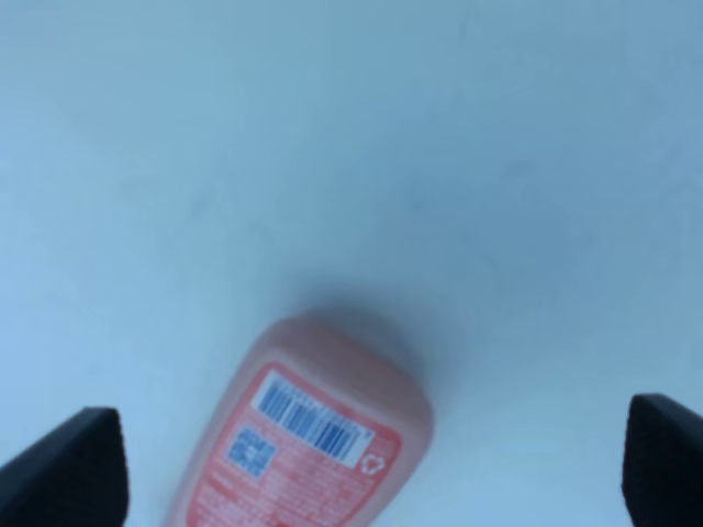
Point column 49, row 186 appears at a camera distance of 19 centimetres.
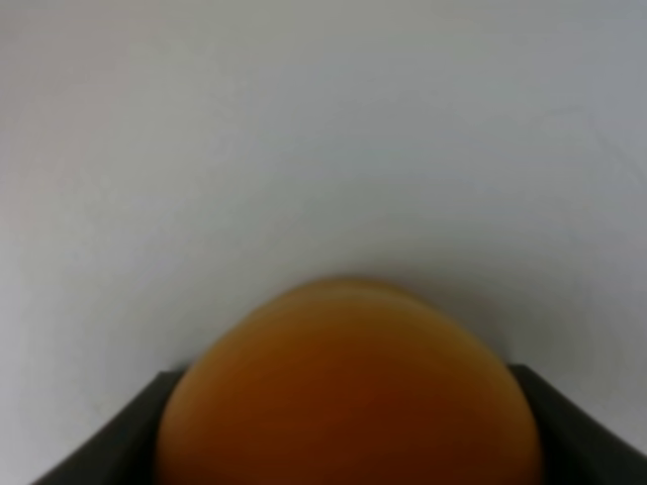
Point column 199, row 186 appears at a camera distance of 12 centimetres.
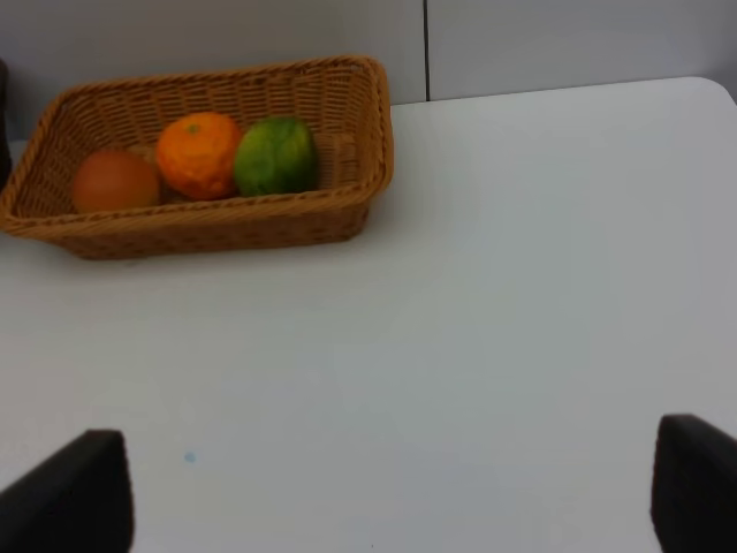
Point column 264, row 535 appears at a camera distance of 39 centimetres.
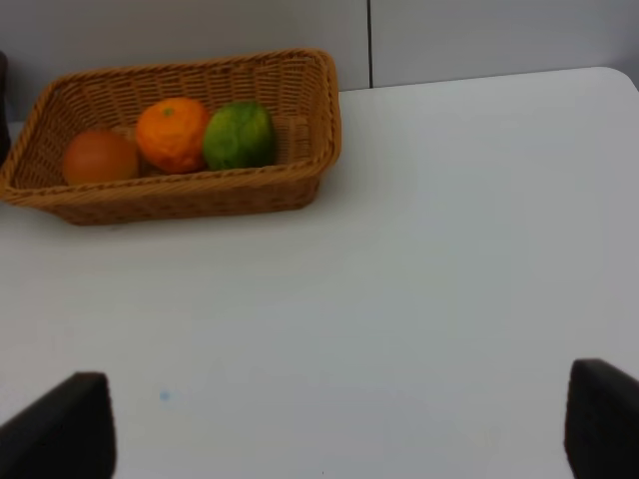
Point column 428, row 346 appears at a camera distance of 43 centimetres.
